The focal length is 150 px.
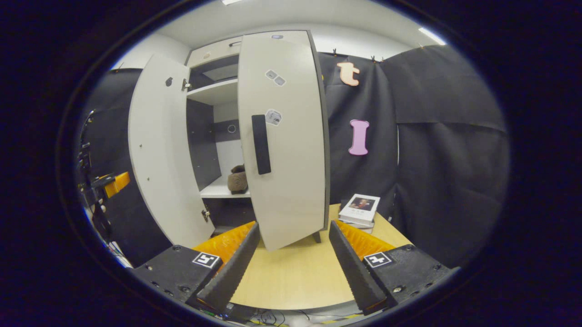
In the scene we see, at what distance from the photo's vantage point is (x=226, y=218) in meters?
0.613

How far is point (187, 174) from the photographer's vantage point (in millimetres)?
422

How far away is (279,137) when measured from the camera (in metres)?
0.382

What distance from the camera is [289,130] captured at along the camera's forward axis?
391mm

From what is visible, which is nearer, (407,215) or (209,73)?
(209,73)

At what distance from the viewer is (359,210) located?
67.6cm

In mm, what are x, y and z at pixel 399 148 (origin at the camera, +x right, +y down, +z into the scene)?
(894, -169, 953)

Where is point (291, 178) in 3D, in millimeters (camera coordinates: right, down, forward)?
(-1, 40, 426)

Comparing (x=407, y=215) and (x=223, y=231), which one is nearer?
(x=223, y=231)

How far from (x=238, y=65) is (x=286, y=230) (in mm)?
611

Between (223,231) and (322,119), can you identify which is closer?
(322,119)

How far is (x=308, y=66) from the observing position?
0.364 m

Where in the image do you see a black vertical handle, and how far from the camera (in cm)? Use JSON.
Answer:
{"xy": [261, 144], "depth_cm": 34.4}

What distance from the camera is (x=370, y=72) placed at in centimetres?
85.3

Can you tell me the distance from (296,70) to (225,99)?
416 millimetres

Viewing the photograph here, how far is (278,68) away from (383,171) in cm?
112.2

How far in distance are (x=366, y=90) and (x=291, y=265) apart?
1.369 meters

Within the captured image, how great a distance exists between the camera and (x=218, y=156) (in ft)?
2.350
